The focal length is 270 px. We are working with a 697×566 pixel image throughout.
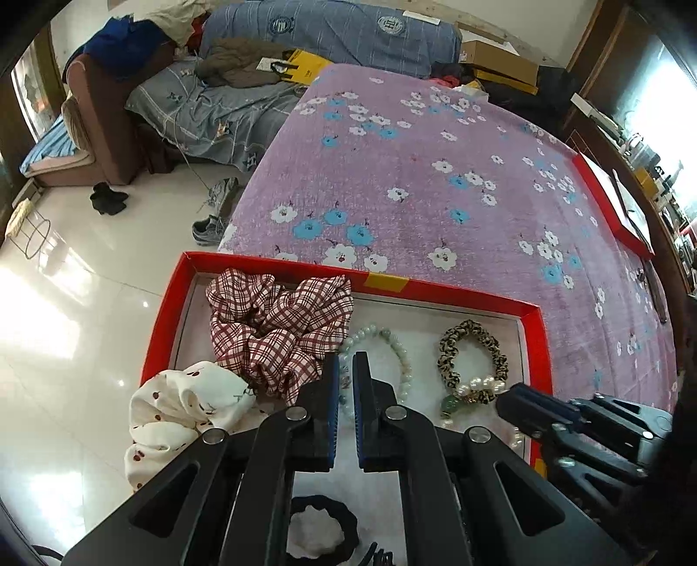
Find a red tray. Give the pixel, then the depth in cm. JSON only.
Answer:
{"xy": [453, 290], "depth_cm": 16.9}

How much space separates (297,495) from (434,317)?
145 mm

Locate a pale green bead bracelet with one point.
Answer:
[400,350]

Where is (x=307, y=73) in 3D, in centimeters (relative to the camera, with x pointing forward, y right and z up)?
(94.7, -18.5, 102.4)

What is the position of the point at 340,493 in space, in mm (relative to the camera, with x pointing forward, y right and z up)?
(121, -4, -116)

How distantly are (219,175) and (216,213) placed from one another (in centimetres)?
31.1

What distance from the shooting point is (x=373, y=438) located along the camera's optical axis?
0.233 feet

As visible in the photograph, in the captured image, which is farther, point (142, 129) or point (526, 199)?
point (142, 129)

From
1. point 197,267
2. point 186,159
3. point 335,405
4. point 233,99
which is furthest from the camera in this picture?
point 186,159

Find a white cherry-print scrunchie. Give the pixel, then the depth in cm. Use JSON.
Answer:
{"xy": [182, 414], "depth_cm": 9.6}

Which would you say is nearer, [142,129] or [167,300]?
[167,300]

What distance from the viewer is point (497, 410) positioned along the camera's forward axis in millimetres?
137

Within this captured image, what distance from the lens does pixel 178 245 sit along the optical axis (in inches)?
40.39

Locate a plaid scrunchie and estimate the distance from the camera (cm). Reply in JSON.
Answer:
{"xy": [278, 322], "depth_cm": 13.2}

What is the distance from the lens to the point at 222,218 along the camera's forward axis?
1.050 m

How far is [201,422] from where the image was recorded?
0.328 ft

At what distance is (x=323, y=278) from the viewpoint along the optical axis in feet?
0.505

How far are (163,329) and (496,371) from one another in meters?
0.221

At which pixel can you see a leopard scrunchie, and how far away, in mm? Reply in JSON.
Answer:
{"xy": [492, 344], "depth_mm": 175}

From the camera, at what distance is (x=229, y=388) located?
10.4cm

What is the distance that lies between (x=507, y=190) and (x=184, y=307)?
14.34 inches

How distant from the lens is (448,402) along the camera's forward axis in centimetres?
15.3
